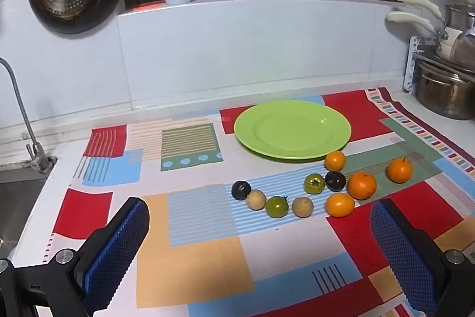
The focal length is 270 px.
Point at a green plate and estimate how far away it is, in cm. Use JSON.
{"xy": [275, 129], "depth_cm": 52.0}
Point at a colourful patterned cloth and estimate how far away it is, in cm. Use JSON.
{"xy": [230, 299], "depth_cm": 22.7}
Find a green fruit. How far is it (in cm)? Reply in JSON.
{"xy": [314, 182], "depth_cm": 36.0}
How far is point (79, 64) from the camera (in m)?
0.460
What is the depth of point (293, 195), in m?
0.364
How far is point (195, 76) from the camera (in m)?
0.549
